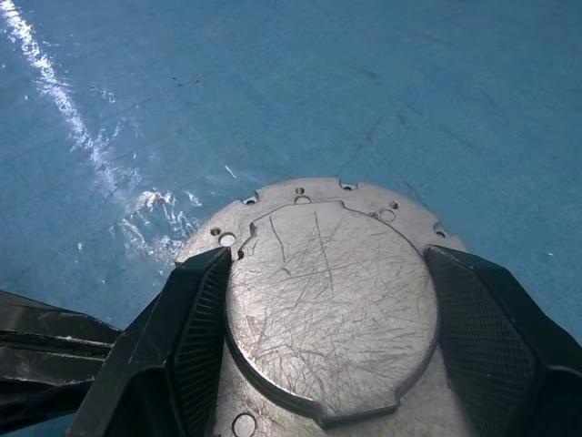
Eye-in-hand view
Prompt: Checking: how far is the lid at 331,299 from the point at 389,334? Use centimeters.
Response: About 1.6 centimetres apart.

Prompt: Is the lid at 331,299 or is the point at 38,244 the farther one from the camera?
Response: The point at 38,244 is the farther one.

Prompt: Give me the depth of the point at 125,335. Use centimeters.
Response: Close to 6.6 centimetres.

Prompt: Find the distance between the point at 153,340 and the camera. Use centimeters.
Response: 6.5 centimetres.

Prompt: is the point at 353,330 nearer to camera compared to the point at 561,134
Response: yes

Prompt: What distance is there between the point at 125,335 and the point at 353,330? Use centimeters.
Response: Roughly 5.0 centimetres in a straight line.

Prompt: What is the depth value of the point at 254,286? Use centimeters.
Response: The point at 254,286 sits about 9.5 centimetres away.

